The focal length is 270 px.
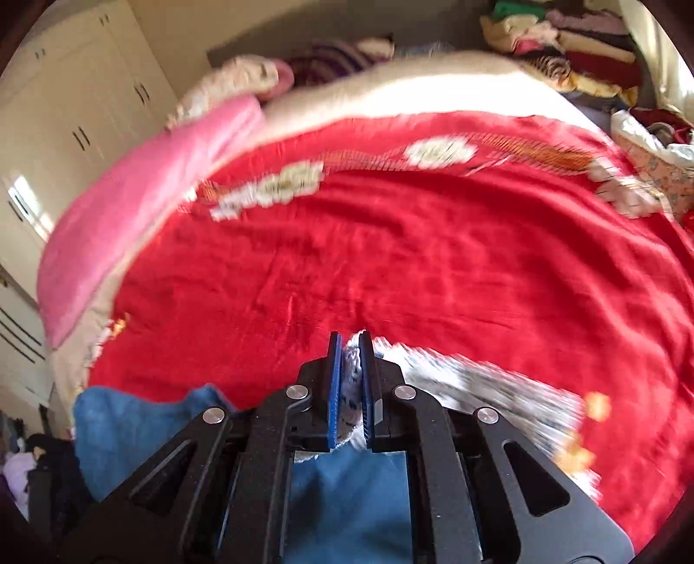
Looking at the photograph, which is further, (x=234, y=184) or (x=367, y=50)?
(x=367, y=50)

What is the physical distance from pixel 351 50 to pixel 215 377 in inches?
59.79

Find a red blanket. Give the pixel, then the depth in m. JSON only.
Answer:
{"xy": [433, 269], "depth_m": 0.216}

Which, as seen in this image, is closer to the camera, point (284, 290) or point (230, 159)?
point (284, 290)

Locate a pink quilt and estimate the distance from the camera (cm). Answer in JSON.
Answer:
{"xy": [143, 208], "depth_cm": 56.5}

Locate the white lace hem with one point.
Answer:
[477, 385]

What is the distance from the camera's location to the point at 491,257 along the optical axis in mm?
204

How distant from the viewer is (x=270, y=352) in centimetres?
21.2

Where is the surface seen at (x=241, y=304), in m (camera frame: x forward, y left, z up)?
(0.255, 0.106, -0.028)

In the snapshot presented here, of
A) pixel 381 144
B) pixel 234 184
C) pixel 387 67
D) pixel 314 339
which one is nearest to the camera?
pixel 314 339

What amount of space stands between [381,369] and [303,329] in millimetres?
131

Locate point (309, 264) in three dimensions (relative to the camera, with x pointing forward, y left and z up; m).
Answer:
(0.258, 0.036, 0.012)

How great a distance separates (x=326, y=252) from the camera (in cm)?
26.0

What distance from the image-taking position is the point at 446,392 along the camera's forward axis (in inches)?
5.29

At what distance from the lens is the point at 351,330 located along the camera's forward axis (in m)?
0.20

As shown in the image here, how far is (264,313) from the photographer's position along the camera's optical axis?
239 mm

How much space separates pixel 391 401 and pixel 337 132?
50.1 centimetres

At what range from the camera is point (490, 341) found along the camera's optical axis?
164mm

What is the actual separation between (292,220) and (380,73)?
3.342 ft

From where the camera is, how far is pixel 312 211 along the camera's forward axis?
0.31 m
